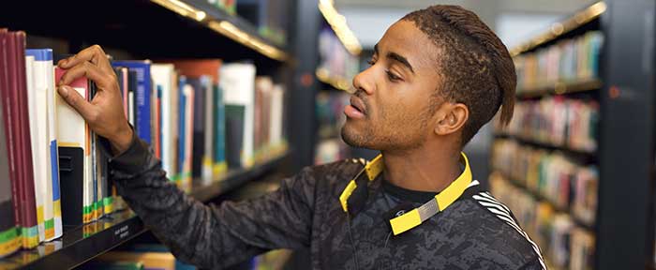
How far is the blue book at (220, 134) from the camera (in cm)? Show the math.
Edge pixels: (217, 85), (221, 173)
True size ≈ 25.6 cm
Size in pixels = √((221 - 217)² + (173 - 85)²) = 88 px
Focal length ≈ 670 px
Depth = focal length · true size / size in pixels = 670 · 25.6 / 88 = 194.9 cm
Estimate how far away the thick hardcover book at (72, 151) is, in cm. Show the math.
Edge pixels: (72, 83), (77, 224)
True size ≈ 22.7 cm
Size in pixels = √((77 - 72)² + (224 - 83)²) = 141 px
Depth = focal length · true size / size in pixels = 670 · 22.7 / 141 = 107.9 cm
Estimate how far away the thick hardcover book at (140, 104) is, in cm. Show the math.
Edge pixels: (139, 60), (147, 143)
True size ≈ 16.6 cm
Size in pixels = √((147 - 139)² + (143 - 60)²) = 83 px
Depth = focal length · true size / size in pixels = 670 · 16.6 / 83 = 134.0 cm
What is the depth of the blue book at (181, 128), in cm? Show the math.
Edge pixels: (183, 77), (179, 179)
True size ≈ 25.3 cm
Size in pixels = √((183 - 179)² + (179 - 77)²) = 102 px
Depth = focal length · true size / size in pixels = 670 · 25.3 / 102 = 166.2 cm
